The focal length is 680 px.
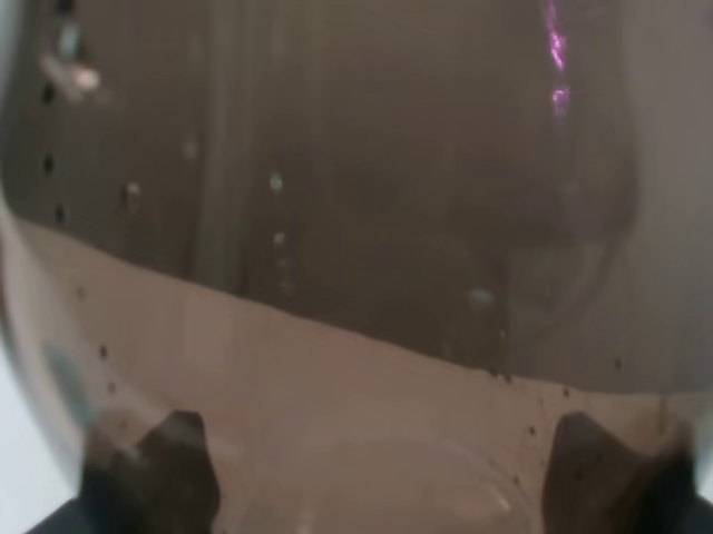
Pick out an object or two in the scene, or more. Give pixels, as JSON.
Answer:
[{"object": "bottle", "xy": [357, 223]}]

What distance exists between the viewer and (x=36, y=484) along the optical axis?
0.258 metres
